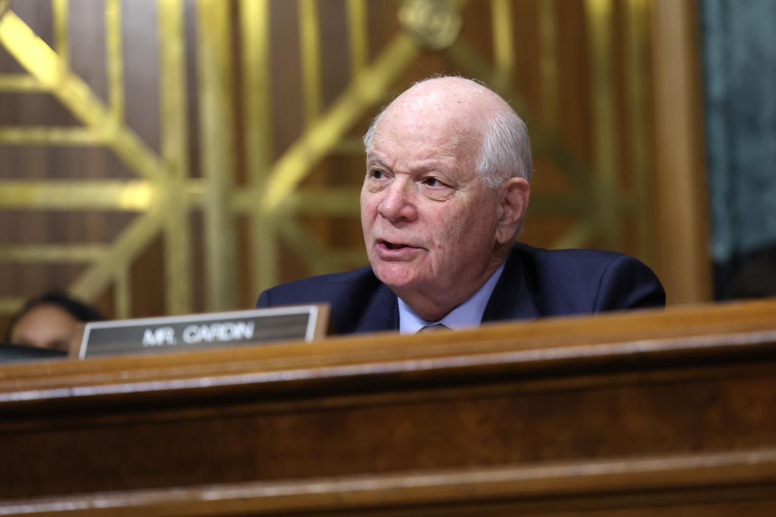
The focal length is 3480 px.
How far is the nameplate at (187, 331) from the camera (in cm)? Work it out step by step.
Edge pixels: (80, 341), (329, 320)
Real size ~ 23.1 cm
Apparent size = sqrt((329 - 80)**2 + (341 - 320)**2) = 250 px
Distance = focal length * real size / apparent size = 3480 * 23.1 / 250 = 321.6 cm
